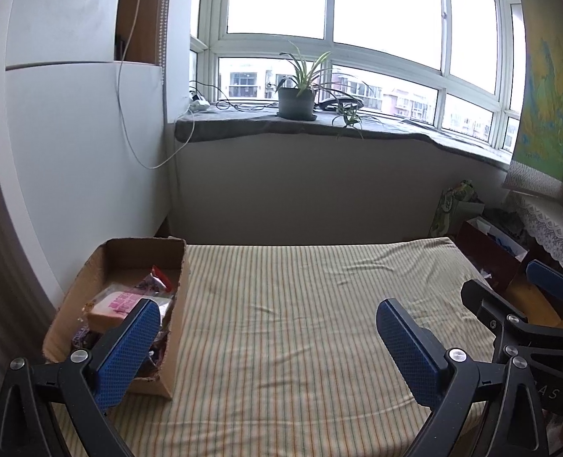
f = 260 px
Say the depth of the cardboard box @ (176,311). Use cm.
29.9
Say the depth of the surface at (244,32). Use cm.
118.4
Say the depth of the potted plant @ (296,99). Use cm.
80.4
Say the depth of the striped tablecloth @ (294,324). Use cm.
35.6
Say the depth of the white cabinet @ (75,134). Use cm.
31.8
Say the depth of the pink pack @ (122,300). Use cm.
27.1
